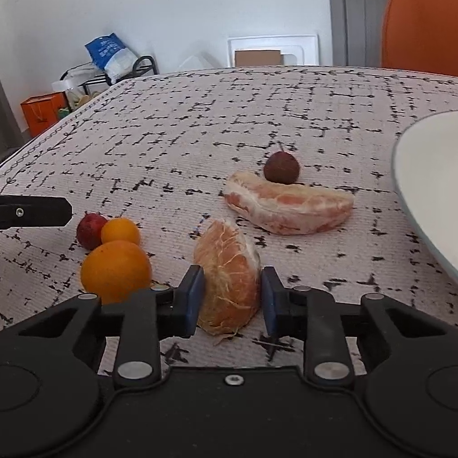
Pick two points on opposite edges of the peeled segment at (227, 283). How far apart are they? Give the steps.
Real size ~ 5.4 cm
Edge pixels: (223, 219), (232, 335)
Size in pixels = sqrt((232 - 223)**2 + (335 - 219)**2) = 116 px
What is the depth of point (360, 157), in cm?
25.0
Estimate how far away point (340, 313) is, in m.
0.09
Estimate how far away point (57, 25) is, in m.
1.83
